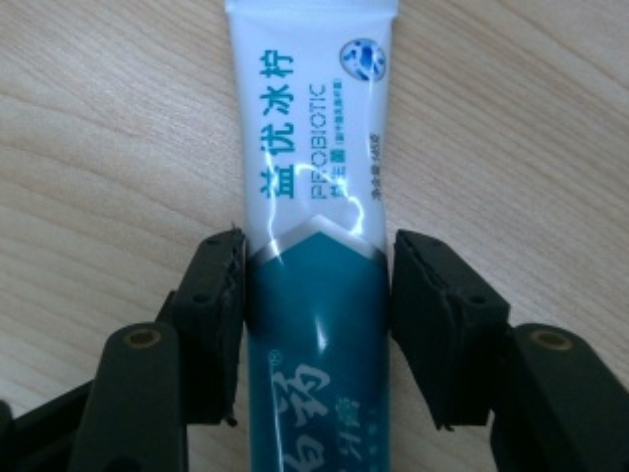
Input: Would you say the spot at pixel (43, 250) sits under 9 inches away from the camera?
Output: yep
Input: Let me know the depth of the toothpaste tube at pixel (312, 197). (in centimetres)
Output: Around 10.1 centimetres.
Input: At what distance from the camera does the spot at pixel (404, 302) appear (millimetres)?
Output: About 88 millimetres.
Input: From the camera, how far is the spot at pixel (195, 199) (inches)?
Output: Close to 4.7 inches.
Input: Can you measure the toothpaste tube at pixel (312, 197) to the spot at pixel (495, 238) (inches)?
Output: About 2.2 inches.
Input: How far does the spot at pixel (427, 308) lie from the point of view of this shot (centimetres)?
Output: Around 7.9 centimetres.
